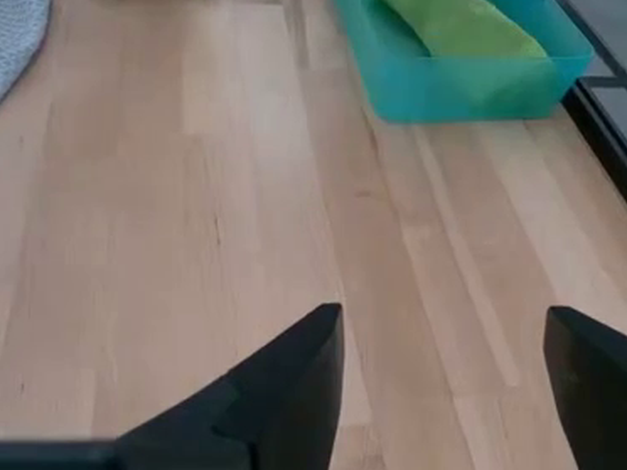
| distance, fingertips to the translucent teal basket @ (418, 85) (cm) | 34.9 |
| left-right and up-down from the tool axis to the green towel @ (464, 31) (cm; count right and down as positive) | 6.0, -6.3 |
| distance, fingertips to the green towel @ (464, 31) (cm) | 44.5 |
